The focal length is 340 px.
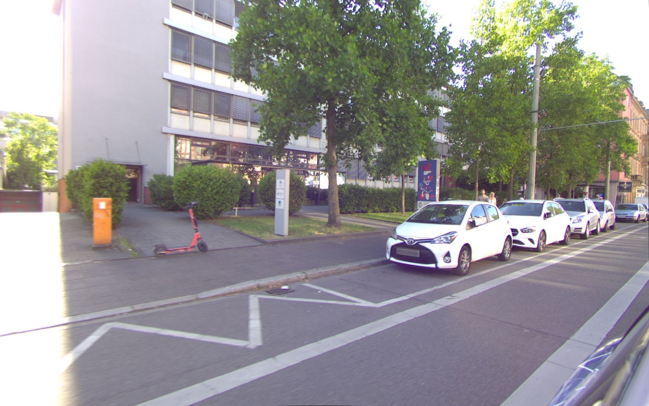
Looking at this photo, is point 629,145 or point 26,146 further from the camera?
point 26,146

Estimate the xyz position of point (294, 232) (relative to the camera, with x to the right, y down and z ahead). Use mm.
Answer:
(-834, 1072, 11150)

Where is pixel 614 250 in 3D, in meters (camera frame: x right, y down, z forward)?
(9.01, 1.52, 10.27)

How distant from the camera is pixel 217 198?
12856mm

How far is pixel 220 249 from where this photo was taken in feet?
28.2

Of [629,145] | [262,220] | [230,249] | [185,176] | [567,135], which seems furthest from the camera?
[629,145]

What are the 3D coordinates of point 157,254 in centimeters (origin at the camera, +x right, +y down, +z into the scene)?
(-358, 116, 736)

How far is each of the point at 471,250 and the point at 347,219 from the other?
1020 cm

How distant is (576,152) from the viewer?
2650cm

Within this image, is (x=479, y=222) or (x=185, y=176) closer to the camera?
(x=479, y=222)

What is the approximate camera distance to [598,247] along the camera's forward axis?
1100 centimetres

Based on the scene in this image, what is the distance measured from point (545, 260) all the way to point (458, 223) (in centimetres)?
331

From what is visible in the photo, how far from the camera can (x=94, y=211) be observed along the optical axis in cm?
786

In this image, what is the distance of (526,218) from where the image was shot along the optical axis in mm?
10355

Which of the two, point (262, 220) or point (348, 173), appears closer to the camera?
point (262, 220)

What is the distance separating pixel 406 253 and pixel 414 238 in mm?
343

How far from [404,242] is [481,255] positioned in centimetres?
178

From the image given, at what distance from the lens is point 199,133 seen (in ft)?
74.8

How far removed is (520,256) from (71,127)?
21879mm

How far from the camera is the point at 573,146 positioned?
26919 millimetres

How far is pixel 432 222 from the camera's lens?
751cm

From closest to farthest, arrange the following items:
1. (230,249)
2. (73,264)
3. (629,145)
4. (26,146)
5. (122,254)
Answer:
(73,264) → (122,254) → (230,249) → (629,145) → (26,146)

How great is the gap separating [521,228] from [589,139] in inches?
1102
